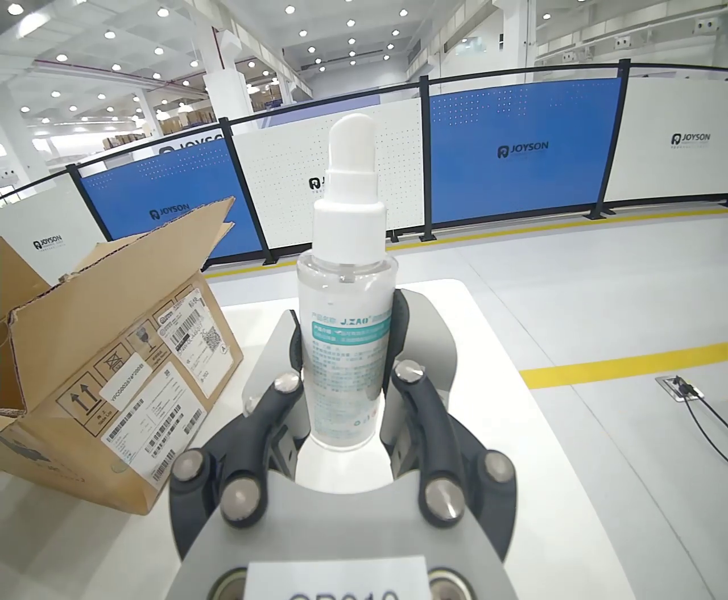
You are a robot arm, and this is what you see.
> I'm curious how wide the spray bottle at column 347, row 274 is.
Approximately 3.5 cm
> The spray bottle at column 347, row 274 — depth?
Approximately 9.3 cm
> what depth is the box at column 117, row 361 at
Approximately 24.1 cm
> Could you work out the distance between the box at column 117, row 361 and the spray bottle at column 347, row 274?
Approximately 27.1 cm
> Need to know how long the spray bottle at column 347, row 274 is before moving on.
Approximately 13.2 cm
